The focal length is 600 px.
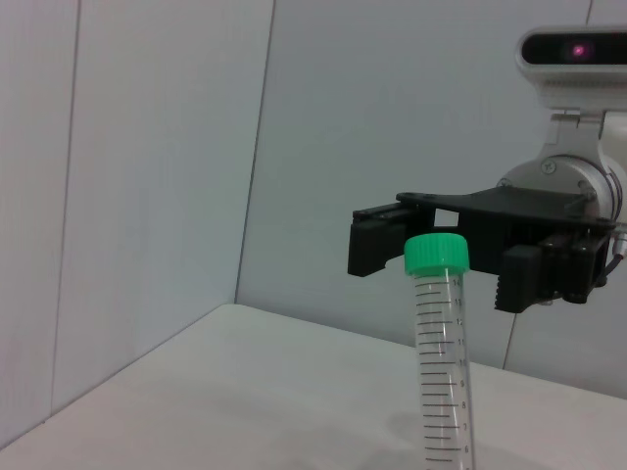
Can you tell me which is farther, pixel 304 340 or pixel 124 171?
pixel 304 340

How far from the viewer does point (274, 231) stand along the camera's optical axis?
2.831ft

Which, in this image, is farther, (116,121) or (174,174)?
(174,174)

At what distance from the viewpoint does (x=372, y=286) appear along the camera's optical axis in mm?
834

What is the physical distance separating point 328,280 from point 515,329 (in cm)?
25.9

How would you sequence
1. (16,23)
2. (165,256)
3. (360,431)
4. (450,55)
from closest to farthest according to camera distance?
(16,23) < (360,431) < (165,256) < (450,55)

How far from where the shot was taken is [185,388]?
1.987 ft

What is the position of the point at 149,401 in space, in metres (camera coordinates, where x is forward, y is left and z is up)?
(0.569, 0.149, -0.156)

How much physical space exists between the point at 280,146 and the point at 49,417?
1.534 feet

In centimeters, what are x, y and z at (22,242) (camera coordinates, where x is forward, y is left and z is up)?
(44.0, 20.8, -0.3)

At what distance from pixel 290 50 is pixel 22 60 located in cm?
46.8

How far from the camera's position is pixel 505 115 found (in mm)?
752

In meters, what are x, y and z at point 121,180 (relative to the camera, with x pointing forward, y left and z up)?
(0.545, 0.168, 0.052)

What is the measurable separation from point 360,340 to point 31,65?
54.2 cm

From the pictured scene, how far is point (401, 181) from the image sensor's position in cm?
80.1

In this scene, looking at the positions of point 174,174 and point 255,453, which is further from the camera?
point 174,174

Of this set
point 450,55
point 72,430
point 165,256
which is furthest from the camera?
point 450,55

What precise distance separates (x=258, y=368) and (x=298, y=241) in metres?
0.233

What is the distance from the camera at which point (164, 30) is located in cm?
55.8

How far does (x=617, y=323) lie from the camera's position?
765 millimetres

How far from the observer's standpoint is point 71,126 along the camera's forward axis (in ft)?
1.521

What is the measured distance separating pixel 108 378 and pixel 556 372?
564 mm

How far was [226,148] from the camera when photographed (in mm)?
749
